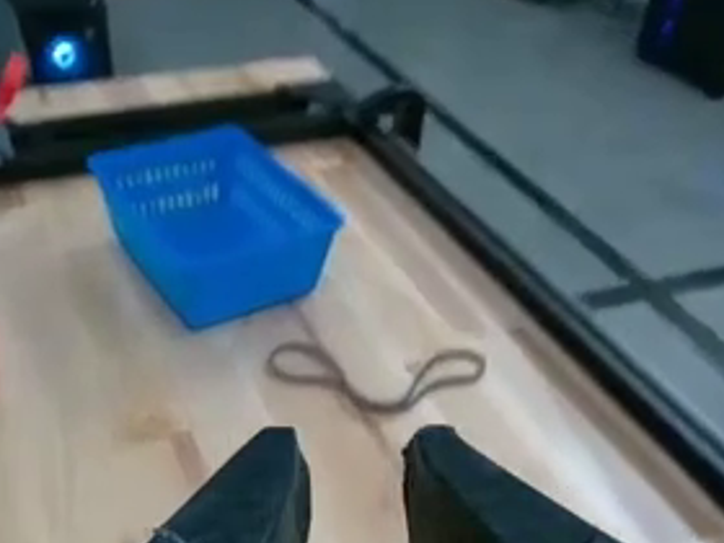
Question: If I add a logo on one half, which half keeps it off the blue basket @ (223, 226), left or right?
a) right
b) left
Answer: a

Question: Hooking the blue basket @ (223, 226) and towing it leftward across the picture would take it which way, toward the centre or away from the centre?
a) away from the centre
b) toward the centre
Answer: a

